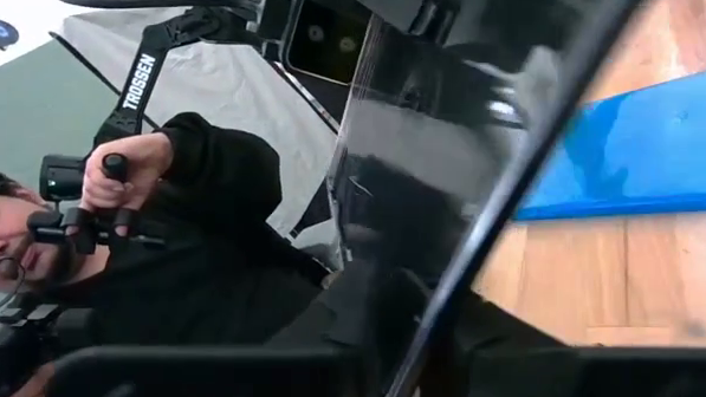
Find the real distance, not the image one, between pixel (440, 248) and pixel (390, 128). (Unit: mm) 56 mm
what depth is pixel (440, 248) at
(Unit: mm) 83 mm
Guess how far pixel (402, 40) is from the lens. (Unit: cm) 12.8 cm
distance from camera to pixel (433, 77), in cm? 10.5 cm
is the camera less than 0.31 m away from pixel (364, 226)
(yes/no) yes
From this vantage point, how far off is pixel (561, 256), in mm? 276 mm
